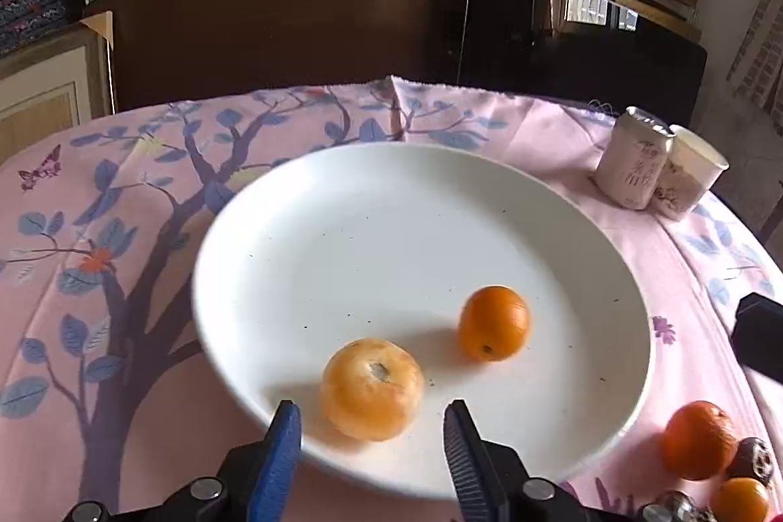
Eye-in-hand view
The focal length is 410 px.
### If a cloth were dragged sideways across the view toward the right, which would be the final one it met, the orange at (496,322) or the large pale yellow-orange fruit at (370,383)?
the orange

### In a horizontally mirrored copy of this shot, the orange at (496,322) sits on which side of the large pale yellow-orange fruit at (370,383), right or left?
left

